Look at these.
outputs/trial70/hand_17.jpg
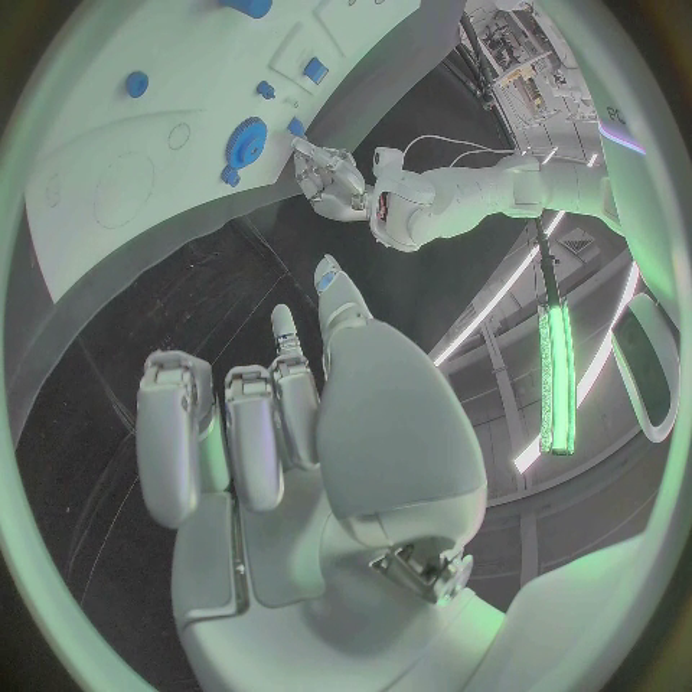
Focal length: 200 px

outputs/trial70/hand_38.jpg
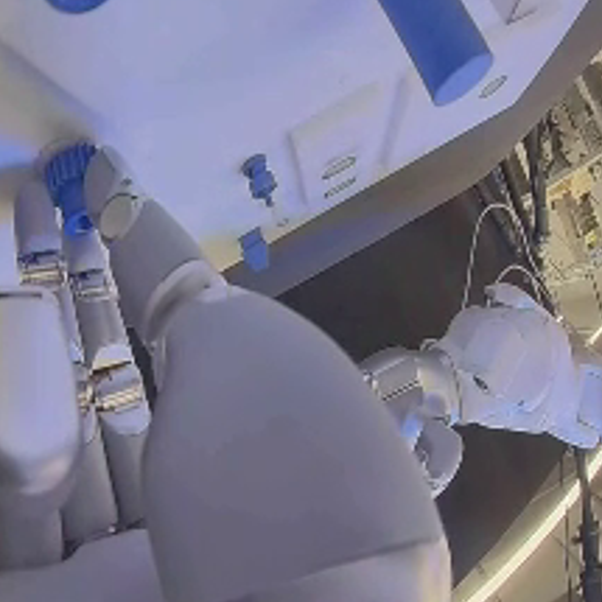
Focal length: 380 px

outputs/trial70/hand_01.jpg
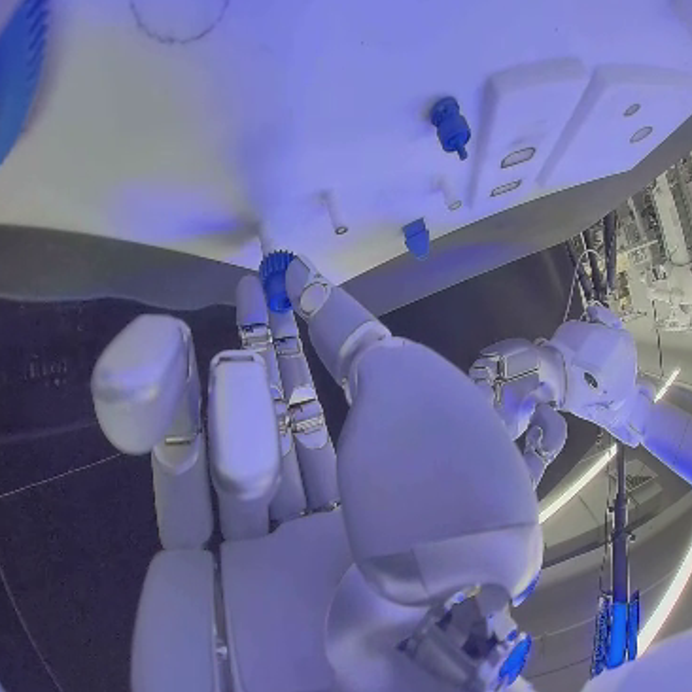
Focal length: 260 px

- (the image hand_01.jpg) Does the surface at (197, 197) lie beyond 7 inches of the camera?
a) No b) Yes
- a
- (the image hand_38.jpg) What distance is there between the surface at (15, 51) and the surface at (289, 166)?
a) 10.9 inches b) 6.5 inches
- b
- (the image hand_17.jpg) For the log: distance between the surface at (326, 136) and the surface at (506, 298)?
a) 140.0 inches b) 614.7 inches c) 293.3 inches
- a
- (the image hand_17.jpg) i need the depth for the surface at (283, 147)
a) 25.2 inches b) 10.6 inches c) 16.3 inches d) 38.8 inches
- b
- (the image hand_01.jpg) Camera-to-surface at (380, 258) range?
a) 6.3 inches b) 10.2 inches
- b
